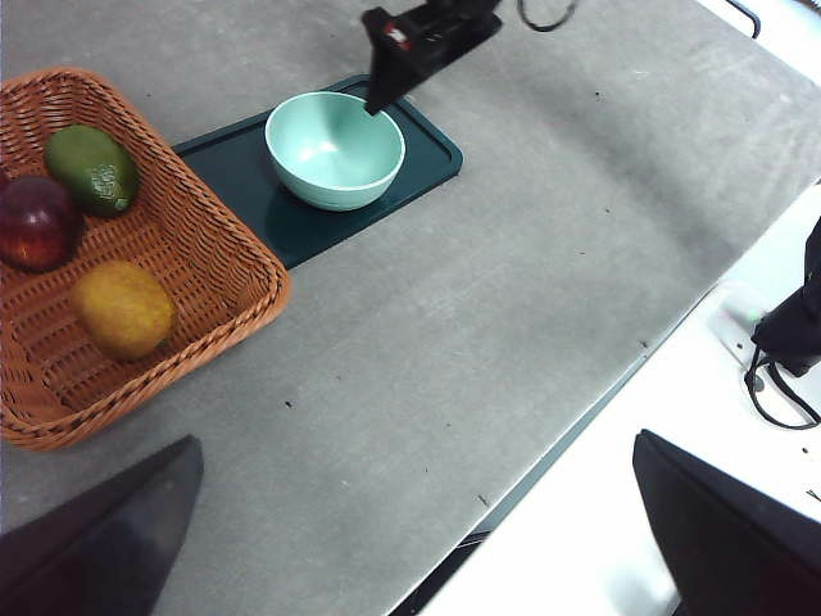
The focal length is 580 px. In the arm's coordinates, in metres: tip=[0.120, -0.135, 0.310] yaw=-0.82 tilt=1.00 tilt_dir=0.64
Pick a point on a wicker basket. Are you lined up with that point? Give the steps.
Wicker basket: pixel (207, 245)
Spot straight below the gripper: below the image
Error right in the image ≈ -0.124 m
Error up in the image ≈ 0.254 m
Image right, in the arm's axes = (cos(yaw), sin(yaw)) = (cos(-0.82), sin(-0.82)) = (0.682, -0.731)
Image up, in the arm's axes = (-sin(yaw), cos(yaw)) = (0.731, 0.682)
Move = error right * image right + error up * image up = -0.124 * (0.682, -0.731) + 0.254 * (0.731, 0.682) = (0.101, 0.264) m
Goal = tip + move = (0.120, -0.135) + (0.101, 0.264) = (0.221, 0.129) m
Length of the move = sqrt(0.101^2 + 0.264^2) = 0.283 m
Lined up (within 0.02 m)? 0.283 >= 0.02, so no
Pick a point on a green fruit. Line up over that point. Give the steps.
Green fruit: pixel (94, 168)
Spot straight below the gripper: below the image
Error right in the image ≈ -0.209 m
Error up in the image ≈ 0.292 m
Image right, in the arm's axes = (cos(yaw), sin(yaw)) = (cos(-0.82), sin(-0.82)) = (0.682, -0.731)
Image up, in the arm's axes = (-sin(yaw), cos(yaw)) = (0.731, 0.682)
Move = error right * image right + error up * image up = -0.209 * (0.682, -0.731) + 0.292 * (0.731, 0.682) = (0.071, 0.352) m
Goal = tip + move = (0.120, -0.135) + (0.071, 0.352) = (0.191, 0.217) m
Length of the move = sqrt(0.071^2 + 0.352^2) = 0.359 m
Lined up already (within 0.02 m)? 0.359 >= 0.02, so no
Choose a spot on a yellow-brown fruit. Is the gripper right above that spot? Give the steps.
Yellow-brown fruit: pixel (123, 309)
Spot straight below the gripper: below the image
Error right in the image ≈ -0.160 m
Error up in the image ≈ 0.178 m
Image right, in the arm's axes = (cos(yaw), sin(yaw)) = (cos(-0.82), sin(-0.82)) = (0.682, -0.731)
Image up, in the arm's axes = (-sin(yaw), cos(yaw)) = (0.731, 0.682)
Move = error right * image right + error up * image up = -0.160 * (0.682, -0.731) + 0.178 * (0.731, 0.682) = (0.021, 0.238) m
Goal = tip + move = (0.120, -0.135) + (0.021, 0.238) = (0.141, 0.103) m
Length of the move = sqrt(0.021^2 + 0.238^2) = 0.239 m
Lined up (within 0.02 m)? 0.239 >= 0.02, so no
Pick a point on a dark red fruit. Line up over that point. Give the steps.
Dark red fruit: pixel (39, 222)
Spot straight below the gripper: below the image
Error right in the image ≈ -0.227 m
Error up in the image ≈ 0.234 m
Image right, in the arm's axes = (cos(yaw), sin(yaw)) = (cos(-0.82), sin(-0.82)) = (0.682, -0.731)
Image up, in the arm's axes = (-sin(yaw), cos(yaw)) = (0.731, 0.682)
Move = error right * image right + error up * image up = -0.227 * (0.682, -0.731) + 0.234 * (0.731, 0.682) = (0.016, 0.326) m
Goal = tip + move = (0.120, -0.135) + (0.016, 0.326) = (0.136, 0.191) m
Length of the move = sqrt(0.016^2 + 0.326^2) = 0.326 m
Lined up already (within 0.02 m)? 0.326 >= 0.02, so no
